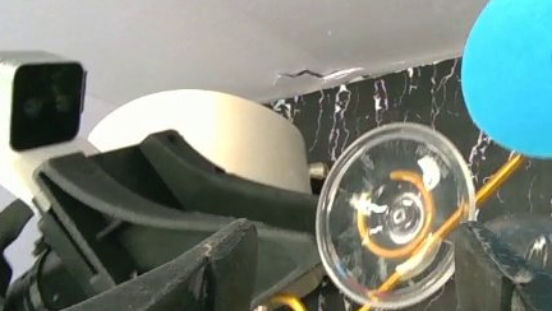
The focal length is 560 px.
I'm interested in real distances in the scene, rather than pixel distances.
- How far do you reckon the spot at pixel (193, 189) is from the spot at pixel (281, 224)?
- 4.8 cm
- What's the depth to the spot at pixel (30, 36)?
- 77.8 cm
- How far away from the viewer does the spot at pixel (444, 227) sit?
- 18.8 cm
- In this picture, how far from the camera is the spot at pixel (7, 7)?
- 71.6 cm
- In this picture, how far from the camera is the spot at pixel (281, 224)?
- 27.2 cm
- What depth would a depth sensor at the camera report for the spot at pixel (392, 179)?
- 20.5 cm
